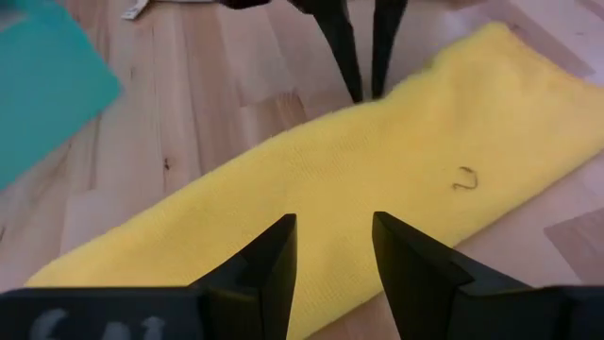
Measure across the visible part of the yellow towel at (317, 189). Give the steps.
True size ~ 9.3 cm
Opposite edges: (285, 133), (375, 292)
Apparent size = sqrt((375 - 285)**2 + (292 - 133)**2) = 183 px
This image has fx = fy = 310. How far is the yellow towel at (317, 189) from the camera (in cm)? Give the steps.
Depth = focal length * true size / apparent size = 310 * 9.3 / 183 = 15.8 cm
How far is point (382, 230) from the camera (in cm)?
9.2
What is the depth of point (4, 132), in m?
0.206
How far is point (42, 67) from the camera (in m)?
0.205
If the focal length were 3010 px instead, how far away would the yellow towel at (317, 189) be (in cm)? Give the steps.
Depth = focal length * true size / apparent size = 3010 * 9.3 / 183 = 153.0 cm
